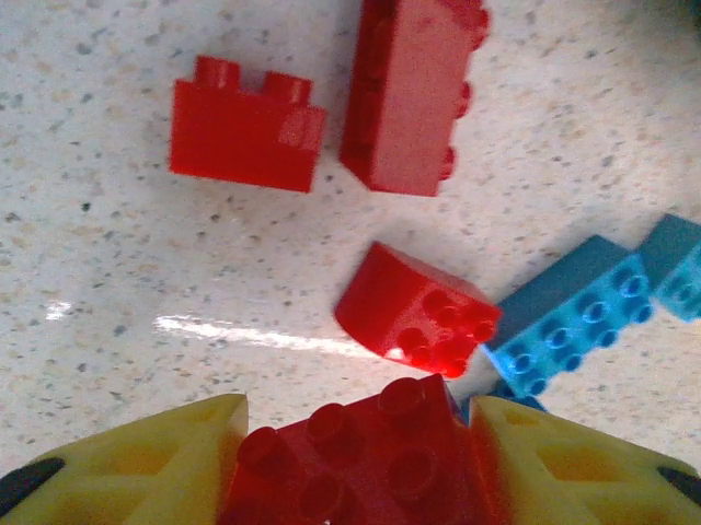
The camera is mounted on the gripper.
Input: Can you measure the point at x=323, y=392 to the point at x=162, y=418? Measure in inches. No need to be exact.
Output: Around 4 inches.
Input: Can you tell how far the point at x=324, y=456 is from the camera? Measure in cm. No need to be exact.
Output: Around 8 centimeters.
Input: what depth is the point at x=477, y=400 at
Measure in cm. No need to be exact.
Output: Around 8 centimeters.
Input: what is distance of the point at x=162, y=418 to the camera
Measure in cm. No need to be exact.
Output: Around 8 centimeters.
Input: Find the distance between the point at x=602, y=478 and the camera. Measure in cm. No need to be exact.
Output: Around 7 centimeters.
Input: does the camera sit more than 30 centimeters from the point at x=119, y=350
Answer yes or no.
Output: No.
